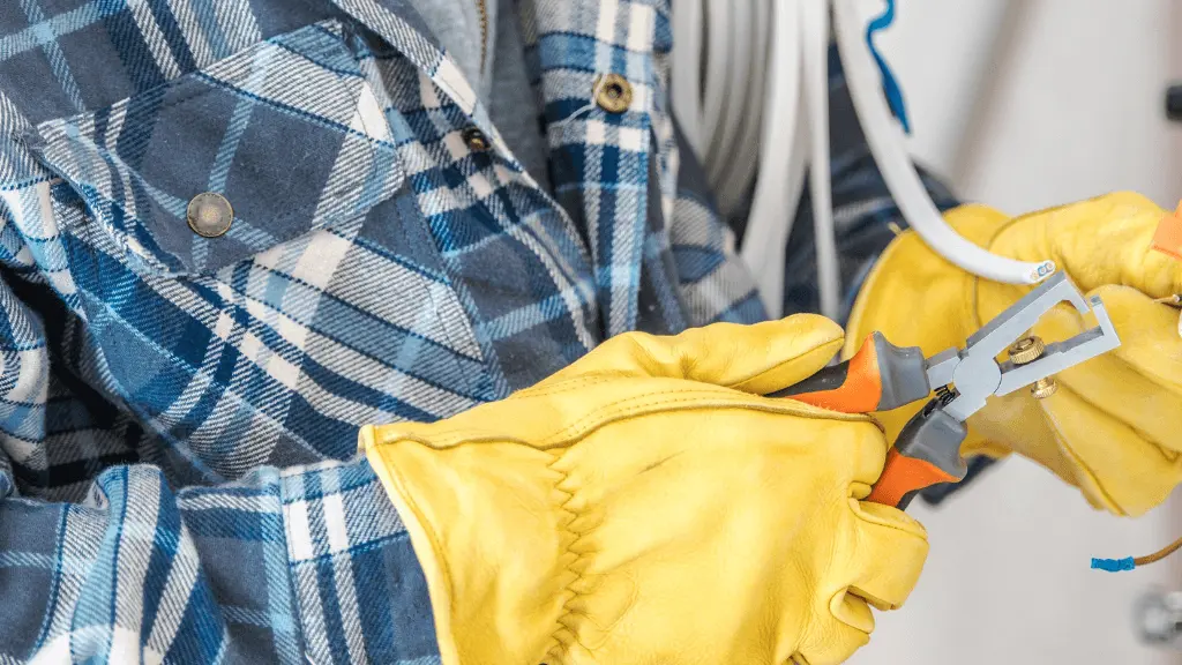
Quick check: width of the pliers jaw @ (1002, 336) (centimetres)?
~2.6 cm
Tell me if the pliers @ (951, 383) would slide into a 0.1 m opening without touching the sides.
yes
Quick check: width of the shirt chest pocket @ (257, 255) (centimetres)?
~13.9 cm
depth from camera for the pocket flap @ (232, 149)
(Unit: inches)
~17.2 in
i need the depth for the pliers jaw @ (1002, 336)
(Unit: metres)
~0.411 m
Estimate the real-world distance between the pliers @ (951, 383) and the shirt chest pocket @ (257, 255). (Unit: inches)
~10.0 in
